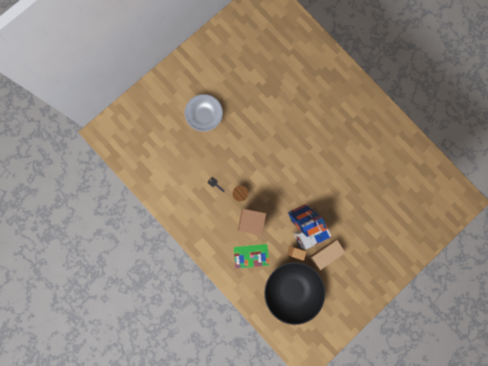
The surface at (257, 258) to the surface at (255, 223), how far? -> 15 centimeters
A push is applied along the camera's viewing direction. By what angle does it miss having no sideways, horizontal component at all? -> 6 deg
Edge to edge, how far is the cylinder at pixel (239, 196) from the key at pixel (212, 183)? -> 2 centimeters
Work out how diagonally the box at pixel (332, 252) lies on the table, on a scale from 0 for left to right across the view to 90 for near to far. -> 33 deg
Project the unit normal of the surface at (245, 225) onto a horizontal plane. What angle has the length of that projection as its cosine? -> 90 deg
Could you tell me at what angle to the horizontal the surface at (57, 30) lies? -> 90 deg
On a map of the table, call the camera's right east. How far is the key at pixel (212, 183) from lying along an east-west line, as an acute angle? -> 40 deg
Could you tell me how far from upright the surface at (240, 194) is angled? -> 90 deg
